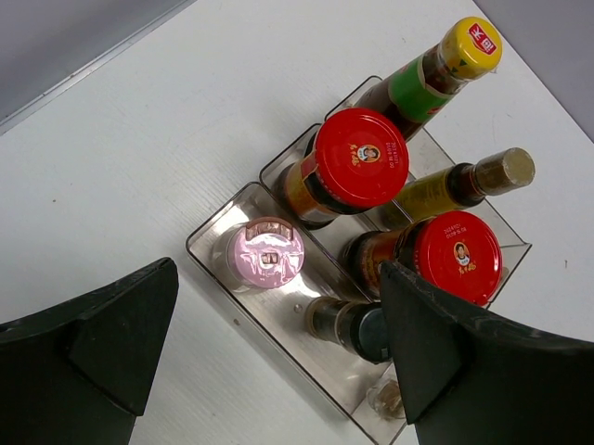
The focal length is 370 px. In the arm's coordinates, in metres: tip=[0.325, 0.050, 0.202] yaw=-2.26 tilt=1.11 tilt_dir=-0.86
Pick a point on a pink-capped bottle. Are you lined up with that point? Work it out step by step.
Pink-capped bottle: at (266, 255)
Where the gripper would land if lowered straight down: (238, 277)
Gap right in the image ≈ 0.017 m
Gap up in the image ≈ 0.014 m
Image right, in the arm's axes = (cos(yaw), sin(yaw)) = (cos(-2.26), sin(-2.26)) = (-0.636, -0.772)
Image up, in the arm's axes = (-sin(yaw), cos(yaw)) = (0.772, -0.636)
Move = gap right × image right + gap up × image up = 0.017 × (-0.636, -0.772) + 0.014 × (0.772, -0.636) = (0.000, -0.022) m
Goal = tip + move = (0.325, 0.050) + (0.000, -0.022) = (0.325, 0.028) m
Distance to move = √(0.000² + (-0.022)²) = 0.022 m
Lined up (within 0.02 m)? 0.022 ≥ 0.02, so no
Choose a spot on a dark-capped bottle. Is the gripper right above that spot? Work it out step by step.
Dark-capped bottle: at (357, 324)
Where the gripper would land if lowered straight down: (238, 277)
Gap right in the image ≈ 0.081 m
Gap up in the image ≈ -0.031 m
Image right, in the arm's axes = (cos(yaw), sin(yaw)) = (cos(-2.26), sin(-2.26)) = (-0.636, -0.772)
Image up, in the arm's axes = (-sin(yaw), cos(yaw)) = (0.772, -0.636)
Move = gap right × image right + gap up × image up = 0.081 × (-0.636, -0.772) + (-0.031) × (0.772, -0.636) = (-0.075, -0.043) m
Goal = tip + move = (0.325, 0.050) + (-0.075, -0.043) = (0.250, 0.007) m
Distance to move = √((-0.075)² + (-0.043)²) = 0.086 m
Lined up (within 0.02 m)? 0.086 ≥ 0.02, so no
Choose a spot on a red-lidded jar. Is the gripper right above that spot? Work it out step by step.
Red-lidded jar: at (357, 159)
Where the gripper would land if lowered straight down: (238, 277)
Gap right in the image ≈ 0.067 m
Gap up in the image ≈ 0.073 m
Image right, in the arm's axes = (cos(yaw), sin(yaw)) = (cos(-2.26), sin(-2.26)) = (-0.636, -0.772)
Image up, in the arm's axes = (-sin(yaw), cos(yaw)) = (0.772, -0.636)
Move = gap right × image right + gap up × image up = 0.067 × (-0.636, -0.772) + 0.073 × (0.772, -0.636) = (0.014, -0.098) m
Goal = tip + move = (0.325, 0.050) + (0.014, -0.098) = (0.339, -0.048) m
Distance to move = √(0.014² + (-0.098)²) = 0.099 m
Lined up (within 0.02 m)? 0.099 ≥ 0.02, so no
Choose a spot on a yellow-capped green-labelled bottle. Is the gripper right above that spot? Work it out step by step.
Yellow-capped green-labelled bottle: at (435, 74)
Where the gripper would land if lowered straight down: (238, 277)
Gap right in the image ≈ 0.103 m
Gap up in the image ≈ 0.120 m
Image right, in the arm's axes = (cos(yaw), sin(yaw)) = (cos(-2.26), sin(-2.26)) = (-0.636, -0.772)
Image up, in the arm's axes = (-sin(yaw), cos(yaw)) = (0.772, -0.636)
Move = gap right × image right + gap up × image up = 0.103 × (-0.636, -0.772) + 0.120 × (0.772, -0.636) = (0.027, -0.156) m
Goal = tip + move = (0.325, 0.050) + (0.027, -0.156) = (0.352, -0.106) m
Distance to move = √(0.027² + (-0.156)²) = 0.158 m
Lined up (within 0.02 m)? 0.158 ≥ 0.02, so no
